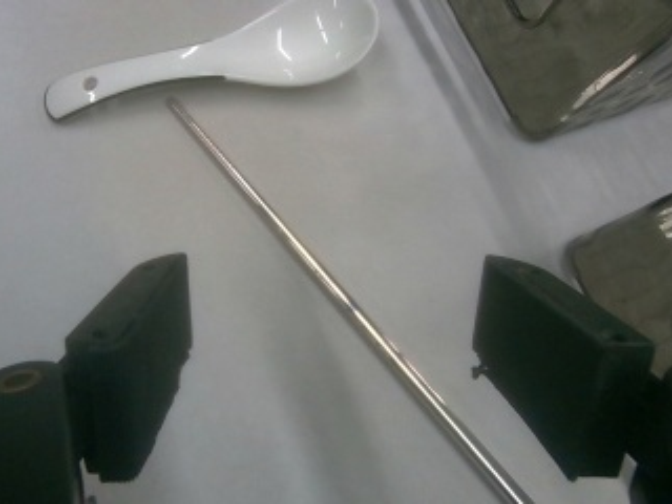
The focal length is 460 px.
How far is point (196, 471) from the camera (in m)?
0.150
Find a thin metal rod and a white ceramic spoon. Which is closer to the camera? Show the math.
Thin metal rod: at (429, 397), depth ≈ 16.5 cm
White ceramic spoon: at (305, 43), depth ≈ 18.8 cm
Comparison: 16.5 < 18.8
Answer: thin metal rod
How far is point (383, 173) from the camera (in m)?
0.189
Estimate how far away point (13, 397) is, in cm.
6.0
